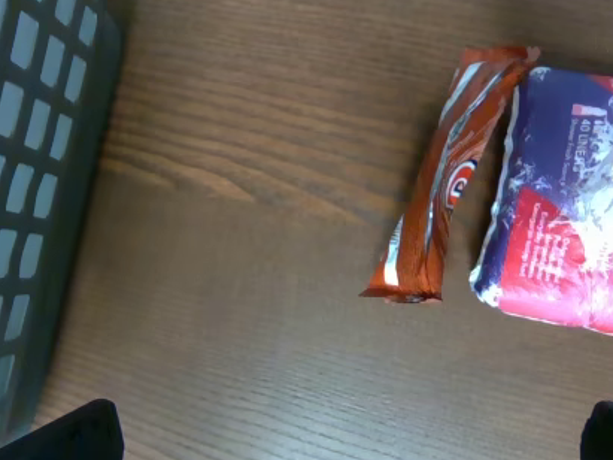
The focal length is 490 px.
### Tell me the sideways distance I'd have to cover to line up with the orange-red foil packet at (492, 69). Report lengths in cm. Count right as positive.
8.4

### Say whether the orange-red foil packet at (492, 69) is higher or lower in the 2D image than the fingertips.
higher

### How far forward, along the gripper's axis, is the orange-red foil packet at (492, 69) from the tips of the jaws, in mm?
235

